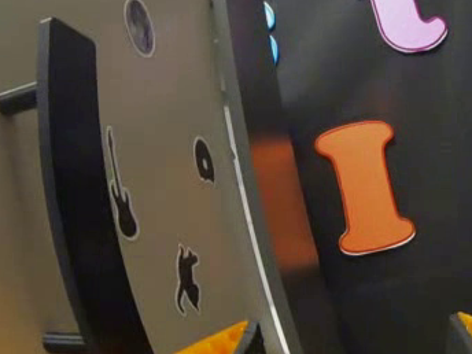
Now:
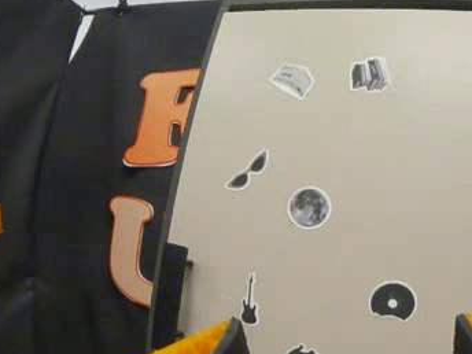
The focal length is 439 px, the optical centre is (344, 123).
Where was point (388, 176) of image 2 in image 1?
hidden
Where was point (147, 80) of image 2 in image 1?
out of view
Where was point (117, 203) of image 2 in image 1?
out of view
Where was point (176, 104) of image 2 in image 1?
out of view
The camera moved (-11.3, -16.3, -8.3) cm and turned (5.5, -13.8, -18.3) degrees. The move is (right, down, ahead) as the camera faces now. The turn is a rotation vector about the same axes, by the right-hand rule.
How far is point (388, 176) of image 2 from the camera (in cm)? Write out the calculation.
Match in image 1: hidden, so can't triangulate
Depth ≈ 41.7 cm
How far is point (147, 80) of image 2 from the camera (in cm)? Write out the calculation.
Match in image 1: out of view, so can't triangulate
Depth ≈ 111.4 cm
